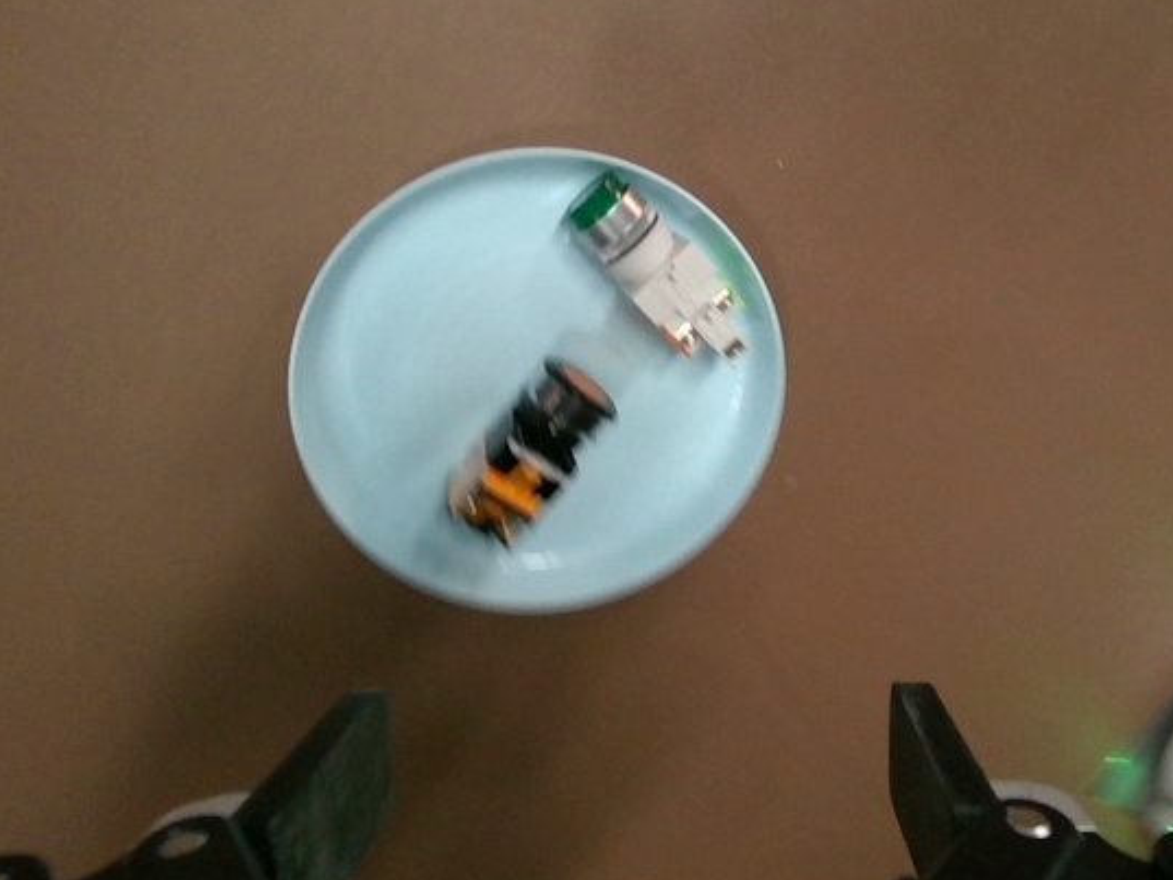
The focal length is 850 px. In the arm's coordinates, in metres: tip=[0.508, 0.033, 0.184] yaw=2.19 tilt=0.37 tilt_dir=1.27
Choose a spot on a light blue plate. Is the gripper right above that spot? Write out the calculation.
Light blue plate: pixel (437, 308)
Where the gripper would land: (568, 397)
Offset right in the image ~ -0.043 m
Offset up in the image ~ 0.029 m
Image right, in the arm's axes = (cos(yaw), sin(yaw)) = (cos(2.19), sin(2.19)) = (-0.580, 0.814)
Image up, in the arm's axes = (-sin(yaw), cos(yaw)) = (-0.814, -0.580)
Move = offset right * image right + offset up * image up = -0.043 * (-0.580, 0.814) + 0.029 * (-0.814, -0.580) = (0.001, -0.052) m
New position = tip + move = (0.508, 0.033) + (0.001, -0.052) = (0.509, -0.019) m
Distance to move = sqrt(0.001**2 + (-0.052)**2) = 0.052 m
Lined up (within 0.02 m)? 0.052 >= 0.02, so no
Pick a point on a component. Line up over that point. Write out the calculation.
Component: pixel (671, 278)
Where the gripper would land: (568, 397)
Offset right in the image ~ 0.040 m
Offset up in the image ~ 0.042 m
Image right, in the arm's axes = (cos(yaw), sin(yaw)) = (cos(2.19), sin(2.19)) = (-0.580, 0.814)
Image up, in the arm's axes = (-sin(yaw), cos(yaw)) = (-0.814, -0.580)
Move = offset right * image right + offset up * image up = 0.040 * (-0.580, 0.814) + 0.042 * (-0.814, -0.580) = (-0.057, 0.008) m
New position = tip + move = (0.508, 0.033) + (-0.057, 0.008) = (0.451, 0.041) m
Distance to move = sqrt((-0.057)**2 + 0.008**2) = 0.058 m
Already lined up (within 0.02 m)? 0.058 >= 0.02, so no
